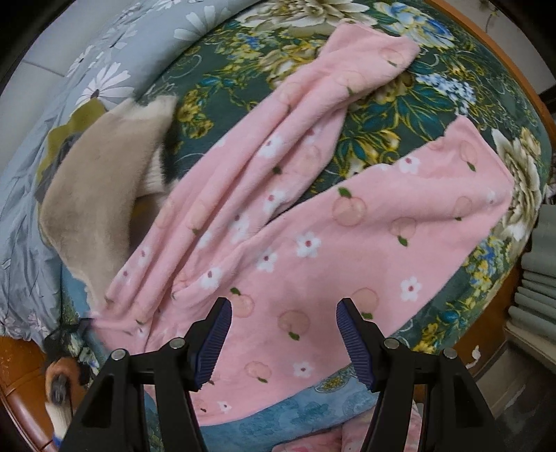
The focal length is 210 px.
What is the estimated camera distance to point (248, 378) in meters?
0.309

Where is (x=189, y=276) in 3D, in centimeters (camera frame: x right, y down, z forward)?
(-12.7, 4.4, 27.8)

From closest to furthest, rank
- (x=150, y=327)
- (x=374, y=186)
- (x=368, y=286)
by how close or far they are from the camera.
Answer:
(x=374, y=186), (x=368, y=286), (x=150, y=327)

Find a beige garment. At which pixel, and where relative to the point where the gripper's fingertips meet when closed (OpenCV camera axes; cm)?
[101, 195], offset (-25.5, -10.6, 8.8)

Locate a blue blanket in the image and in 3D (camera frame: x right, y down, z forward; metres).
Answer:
(306, 414), at (0.044, 0.306, 0.299)

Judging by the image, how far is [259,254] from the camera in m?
0.286

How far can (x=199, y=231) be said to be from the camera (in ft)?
0.863

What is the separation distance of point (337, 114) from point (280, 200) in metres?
0.143

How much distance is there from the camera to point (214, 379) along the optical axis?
31.8cm

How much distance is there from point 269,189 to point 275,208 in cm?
2.4

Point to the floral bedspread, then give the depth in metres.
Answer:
(382,115), 0.242 metres

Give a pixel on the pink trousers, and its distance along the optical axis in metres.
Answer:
[278,223], 0.271 metres

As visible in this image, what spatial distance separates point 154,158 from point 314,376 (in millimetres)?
404

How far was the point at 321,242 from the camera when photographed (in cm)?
26.9

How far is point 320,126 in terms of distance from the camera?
24.3cm

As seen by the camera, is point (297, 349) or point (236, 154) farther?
point (297, 349)

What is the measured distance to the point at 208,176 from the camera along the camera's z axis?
261 mm

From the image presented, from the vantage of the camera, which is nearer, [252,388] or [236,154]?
[236,154]

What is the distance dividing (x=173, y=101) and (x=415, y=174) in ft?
1.281

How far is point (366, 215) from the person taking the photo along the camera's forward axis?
0.239 m

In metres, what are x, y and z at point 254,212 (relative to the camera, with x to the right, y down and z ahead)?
(-0.035, -0.040, 0.266)
